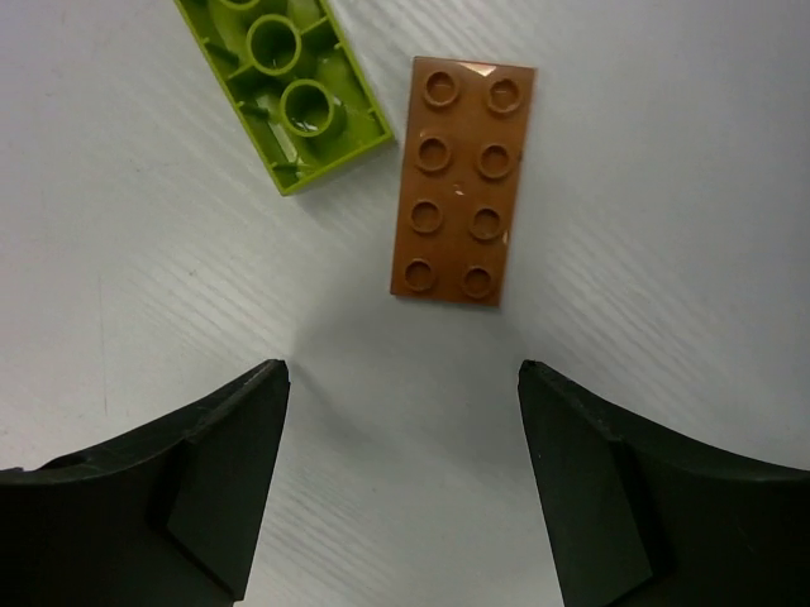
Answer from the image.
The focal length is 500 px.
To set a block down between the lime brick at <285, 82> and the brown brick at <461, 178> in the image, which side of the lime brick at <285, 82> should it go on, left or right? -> Right
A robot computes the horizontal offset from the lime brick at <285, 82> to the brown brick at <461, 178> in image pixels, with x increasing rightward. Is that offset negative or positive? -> Positive
